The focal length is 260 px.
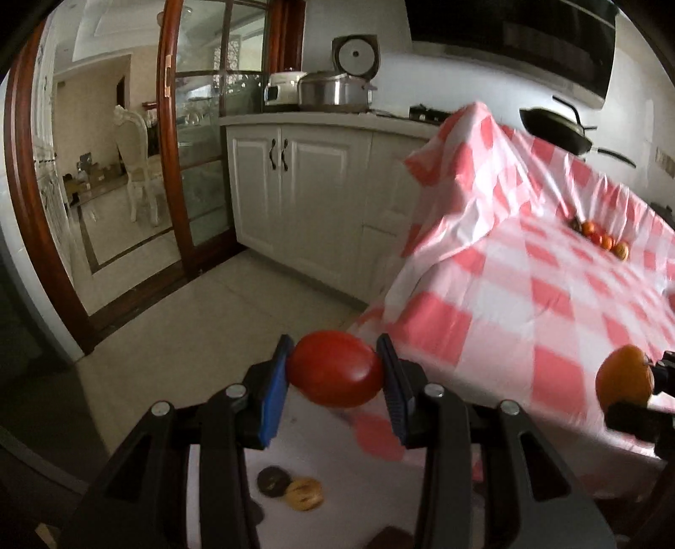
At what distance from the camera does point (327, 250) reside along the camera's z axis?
39.70 inches

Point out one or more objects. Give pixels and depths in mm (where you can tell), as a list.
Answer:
- steel pot (335, 91): 820 mm
- red-and-white checked cloth (506, 262): 241 mm
- surface stand white cabinets (295, 199): 970 mm
- black pan (557, 131)
- red tomato (335, 368): 97 mm

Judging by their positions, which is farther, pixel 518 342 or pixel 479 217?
pixel 479 217

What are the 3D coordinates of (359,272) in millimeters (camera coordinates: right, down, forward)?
(80, -25, 966)

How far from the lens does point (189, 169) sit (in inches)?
42.32

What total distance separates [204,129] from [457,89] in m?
1.220

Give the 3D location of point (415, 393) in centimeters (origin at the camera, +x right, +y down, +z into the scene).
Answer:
(2.6, 3.8, 7.9)

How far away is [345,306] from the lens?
1.158 m

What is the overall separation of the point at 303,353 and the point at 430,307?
106mm

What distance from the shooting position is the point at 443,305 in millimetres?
177

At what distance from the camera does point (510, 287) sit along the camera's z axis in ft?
0.667

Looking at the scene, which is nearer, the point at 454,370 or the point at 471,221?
the point at 454,370

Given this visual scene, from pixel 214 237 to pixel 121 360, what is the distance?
2.799ft

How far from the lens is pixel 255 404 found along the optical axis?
7.4cm

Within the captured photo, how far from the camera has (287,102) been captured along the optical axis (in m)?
0.994

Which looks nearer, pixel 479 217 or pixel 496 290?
pixel 496 290

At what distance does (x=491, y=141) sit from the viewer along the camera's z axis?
11.34 inches

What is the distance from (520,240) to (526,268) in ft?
0.287
